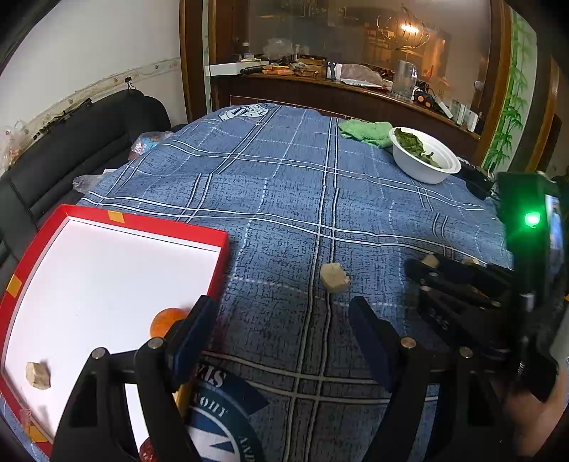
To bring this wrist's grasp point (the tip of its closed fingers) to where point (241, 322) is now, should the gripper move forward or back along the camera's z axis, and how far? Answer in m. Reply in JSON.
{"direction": "forward", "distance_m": 0.021}

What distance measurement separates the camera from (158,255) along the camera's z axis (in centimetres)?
18.0

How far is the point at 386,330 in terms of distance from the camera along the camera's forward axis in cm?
7.9

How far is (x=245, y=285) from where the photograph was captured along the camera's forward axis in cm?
17.4

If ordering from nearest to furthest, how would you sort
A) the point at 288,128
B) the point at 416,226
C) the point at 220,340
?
the point at 220,340
the point at 416,226
the point at 288,128

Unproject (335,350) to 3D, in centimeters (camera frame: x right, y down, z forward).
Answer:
(3.8, 7.9, 14.0)

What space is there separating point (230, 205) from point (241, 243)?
6.1 cm

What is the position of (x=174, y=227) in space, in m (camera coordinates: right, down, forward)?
(-0.098, -0.011, 0.183)

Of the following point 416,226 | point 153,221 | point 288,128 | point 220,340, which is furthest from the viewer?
point 288,128

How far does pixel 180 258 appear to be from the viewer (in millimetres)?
181

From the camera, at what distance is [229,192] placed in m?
0.251

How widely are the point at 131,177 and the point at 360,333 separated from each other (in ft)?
1.154

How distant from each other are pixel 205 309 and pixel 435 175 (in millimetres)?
369

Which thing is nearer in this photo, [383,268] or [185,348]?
[185,348]

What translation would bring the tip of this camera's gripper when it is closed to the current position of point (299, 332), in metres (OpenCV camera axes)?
(0.013, 0.032, 0.019)

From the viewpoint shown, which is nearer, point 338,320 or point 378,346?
point 378,346

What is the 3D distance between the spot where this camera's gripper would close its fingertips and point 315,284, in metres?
0.055

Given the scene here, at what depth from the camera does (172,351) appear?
66 mm

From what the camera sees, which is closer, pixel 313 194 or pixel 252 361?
pixel 252 361

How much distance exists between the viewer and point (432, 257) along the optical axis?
0.595 feet

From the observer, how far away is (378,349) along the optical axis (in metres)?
0.072

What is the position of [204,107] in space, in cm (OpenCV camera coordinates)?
(-48.0, -81.8, 111.4)

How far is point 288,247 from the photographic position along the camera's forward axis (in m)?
0.203

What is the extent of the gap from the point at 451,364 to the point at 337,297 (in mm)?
117

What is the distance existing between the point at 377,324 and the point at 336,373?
0.071 metres

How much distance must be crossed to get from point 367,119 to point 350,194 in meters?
0.538

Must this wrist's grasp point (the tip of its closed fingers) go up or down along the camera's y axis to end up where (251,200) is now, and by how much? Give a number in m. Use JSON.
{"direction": "up", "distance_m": 0.080}
